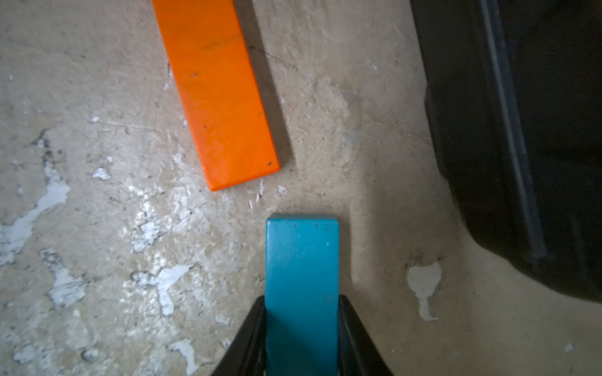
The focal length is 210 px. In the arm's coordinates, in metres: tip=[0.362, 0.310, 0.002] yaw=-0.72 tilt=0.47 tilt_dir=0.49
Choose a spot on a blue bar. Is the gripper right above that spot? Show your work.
Blue bar: at (301, 260)
Where the gripper would land: (300, 308)
Gap right in the picture ≈ -0.002 m
Gap up in the picture ≈ 0.024 m
Picture right, in the arm's axes = (cos(yaw), sin(yaw)) = (cos(-0.72), sin(-0.72)) = (0.752, -0.659)
Picture up, in the arm's axes = (-sin(yaw), cos(yaw)) = (0.659, 0.752)
Move = gap right * picture right + gap up * picture up = -0.002 * (0.752, -0.659) + 0.024 * (0.659, 0.752) = (0.014, 0.019) m
Goal = tip + move = (0.362, 0.310) + (0.014, 0.019) = (0.376, 0.329) m
Length of the move = sqrt(0.014^2 + 0.019^2) = 0.024 m
Lined up (within 0.02 m)? 0.024 >= 0.02, so no
